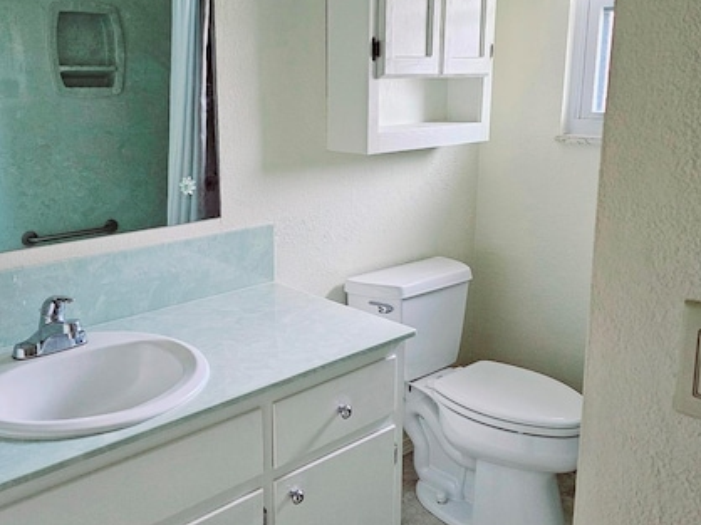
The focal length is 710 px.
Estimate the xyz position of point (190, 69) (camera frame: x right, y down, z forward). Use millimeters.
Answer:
(-412, -496, 1789)

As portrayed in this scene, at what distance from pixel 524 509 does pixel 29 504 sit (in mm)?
1514

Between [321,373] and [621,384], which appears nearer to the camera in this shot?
[621,384]

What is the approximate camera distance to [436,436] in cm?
235

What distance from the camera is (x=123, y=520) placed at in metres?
1.25

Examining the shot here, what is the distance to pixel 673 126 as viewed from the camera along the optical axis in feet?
2.04

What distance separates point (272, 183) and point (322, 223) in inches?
9.5

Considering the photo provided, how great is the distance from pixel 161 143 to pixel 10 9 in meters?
0.47

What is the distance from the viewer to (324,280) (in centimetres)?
224

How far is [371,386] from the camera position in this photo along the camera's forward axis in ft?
5.44

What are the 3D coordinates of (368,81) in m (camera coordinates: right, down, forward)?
(0.05, -0.51, 1.98)

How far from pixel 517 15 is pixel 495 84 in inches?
9.7

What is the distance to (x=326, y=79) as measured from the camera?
6.84 feet

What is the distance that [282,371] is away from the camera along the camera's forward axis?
1458 millimetres

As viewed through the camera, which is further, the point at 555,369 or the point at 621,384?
the point at 555,369

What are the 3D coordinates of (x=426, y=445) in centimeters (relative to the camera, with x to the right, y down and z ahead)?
(25, 61, 243)

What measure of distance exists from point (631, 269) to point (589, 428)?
0.56 feet

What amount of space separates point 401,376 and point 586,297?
41.2 inches

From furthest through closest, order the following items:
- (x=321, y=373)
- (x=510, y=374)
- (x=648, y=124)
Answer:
(x=510, y=374) > (x=321, y=373) > (x=648, y=124)

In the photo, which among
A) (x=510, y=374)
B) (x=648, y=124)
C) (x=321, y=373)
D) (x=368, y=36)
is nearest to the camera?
(x=648, y=124)

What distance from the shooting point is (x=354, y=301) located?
7.45 feet

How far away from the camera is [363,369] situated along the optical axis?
5.34ft
